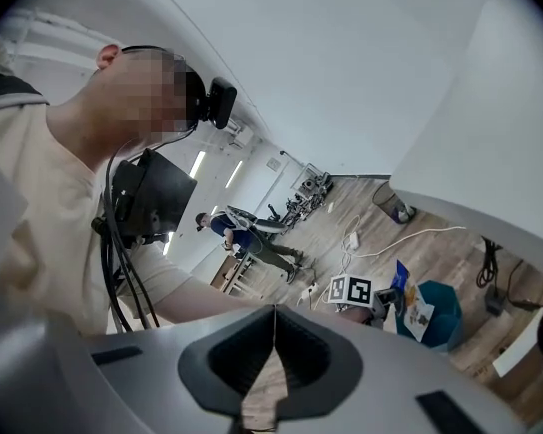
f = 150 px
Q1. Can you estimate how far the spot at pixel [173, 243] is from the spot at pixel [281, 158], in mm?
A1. ~4971 mm

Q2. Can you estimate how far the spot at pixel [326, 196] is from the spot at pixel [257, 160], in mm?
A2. ~3438 mm

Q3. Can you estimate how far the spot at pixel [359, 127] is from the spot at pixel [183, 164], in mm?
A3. ~4073 mm

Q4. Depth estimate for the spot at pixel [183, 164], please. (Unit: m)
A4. ~3.668 m

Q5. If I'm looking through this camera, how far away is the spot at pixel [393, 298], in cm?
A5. ~27.2 cm

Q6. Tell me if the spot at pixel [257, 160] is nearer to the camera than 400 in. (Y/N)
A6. Y

